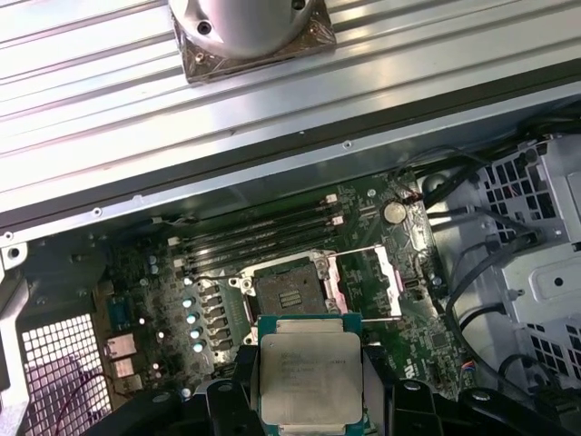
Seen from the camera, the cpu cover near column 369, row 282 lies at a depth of thirty-three centimetres.
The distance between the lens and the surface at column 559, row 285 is twenty-five centimetres.
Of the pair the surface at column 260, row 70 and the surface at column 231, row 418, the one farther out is the surface at column 260, row 70.
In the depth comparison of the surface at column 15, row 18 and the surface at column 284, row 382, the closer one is the surface at column 284, row 382.
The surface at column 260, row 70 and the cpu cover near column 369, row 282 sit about twenty-four centimetres from each other.
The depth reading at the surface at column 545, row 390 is twenty-eight centimetres.
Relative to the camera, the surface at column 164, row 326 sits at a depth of thirty-three centimetres.
